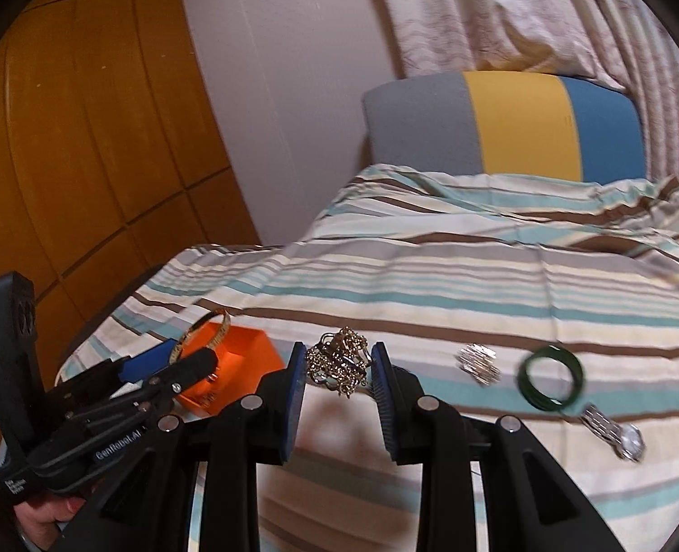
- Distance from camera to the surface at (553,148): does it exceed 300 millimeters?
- yep
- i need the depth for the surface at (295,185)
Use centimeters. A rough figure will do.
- about 146 centimeters
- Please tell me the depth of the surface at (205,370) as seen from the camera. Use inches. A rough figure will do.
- about 6 inches
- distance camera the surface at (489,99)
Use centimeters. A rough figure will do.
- about 66 centimeters
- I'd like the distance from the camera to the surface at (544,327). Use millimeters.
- about 239 millimeters
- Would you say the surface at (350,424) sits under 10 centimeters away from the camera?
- nope
